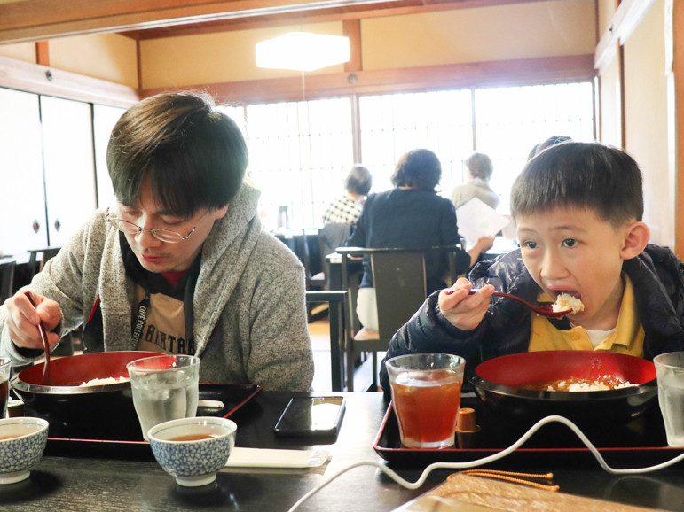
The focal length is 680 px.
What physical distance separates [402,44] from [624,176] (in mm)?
5956

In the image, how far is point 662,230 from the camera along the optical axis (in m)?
3.63

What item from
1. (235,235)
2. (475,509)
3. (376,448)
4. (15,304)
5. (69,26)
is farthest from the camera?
(69,26)

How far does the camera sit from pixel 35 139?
5.96 m

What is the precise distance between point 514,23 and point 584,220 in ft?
19.6

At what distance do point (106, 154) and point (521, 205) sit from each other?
2.50 feet

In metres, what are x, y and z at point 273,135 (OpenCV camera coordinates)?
(-0.76, -1.32, 7.53)

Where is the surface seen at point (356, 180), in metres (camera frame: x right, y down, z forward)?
(0.11, -0.59, 5.31)

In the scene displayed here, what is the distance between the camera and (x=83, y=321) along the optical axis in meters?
1.69

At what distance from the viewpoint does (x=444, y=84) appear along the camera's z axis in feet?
22.2

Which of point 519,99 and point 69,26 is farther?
point 519,99

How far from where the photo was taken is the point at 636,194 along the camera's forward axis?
3.99 ft

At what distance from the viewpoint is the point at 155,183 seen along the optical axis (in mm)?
1207

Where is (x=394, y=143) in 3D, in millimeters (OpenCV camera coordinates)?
(542, -1175, 7132)

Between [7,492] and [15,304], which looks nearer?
[7,492]

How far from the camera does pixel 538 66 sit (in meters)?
6.55

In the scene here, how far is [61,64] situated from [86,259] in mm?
5453

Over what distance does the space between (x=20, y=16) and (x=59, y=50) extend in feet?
8.93

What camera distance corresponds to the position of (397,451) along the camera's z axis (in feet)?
2.65

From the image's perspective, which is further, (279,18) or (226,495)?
(279,18)

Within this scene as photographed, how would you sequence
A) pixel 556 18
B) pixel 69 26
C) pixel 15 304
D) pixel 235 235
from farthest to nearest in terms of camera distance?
1. pixel 556 18
2. pixel 69 26
3. pixel 235 235
4. pixel 15 304

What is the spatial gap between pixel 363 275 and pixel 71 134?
412cm

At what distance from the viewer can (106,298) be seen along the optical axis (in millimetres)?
1435
